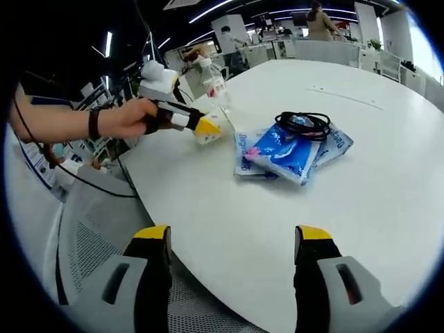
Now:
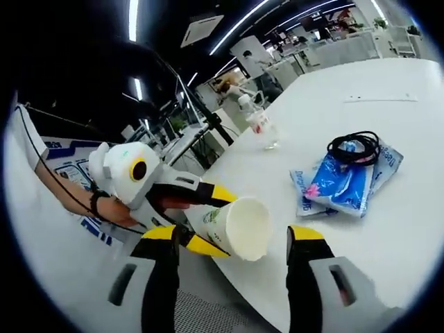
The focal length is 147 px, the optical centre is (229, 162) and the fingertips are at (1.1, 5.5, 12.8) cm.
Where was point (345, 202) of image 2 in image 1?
[286, 167]
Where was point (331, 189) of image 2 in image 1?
[272, 152]
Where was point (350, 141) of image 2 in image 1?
[300, 117]
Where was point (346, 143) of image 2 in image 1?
[295, 117]
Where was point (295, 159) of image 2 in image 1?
[242, 126]
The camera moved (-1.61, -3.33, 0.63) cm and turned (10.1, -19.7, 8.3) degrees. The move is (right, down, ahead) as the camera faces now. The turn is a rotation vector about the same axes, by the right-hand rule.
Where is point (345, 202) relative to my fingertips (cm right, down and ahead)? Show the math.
Match in image 1: (286, 167)
Lens distortion: too large to triangulate
Depth by eye ≈ 14.8 cm
Right of the camera ≈ 15.9 cm
Down from the camera ≈ 5.6 cm
From the fingertips = (right, down, depth) - fingertips = (15.9, 5.6, 14.8) - (1.1, 5.5, 12.8) = (14.8, 0.1, 2.0) cm
Would the fingertips close on that exact spot? no
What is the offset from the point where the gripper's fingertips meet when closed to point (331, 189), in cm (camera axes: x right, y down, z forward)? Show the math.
Match in image 1: (272, 152)
Lens distortion: too large to triangulate
Depth by eye ≈ 18.2 cm
Right of the camera ≈ 15.7 cm
Down from the camera ≈ 4.1 cm
From the fingertips = (right, down, depth) - fingertips = (15.7, 4.1, 18.2) - (1.1, 5.5, 12.8) = (14.6, -1.4, 5.4) cm
Would the fingertips close on that exact spot? no
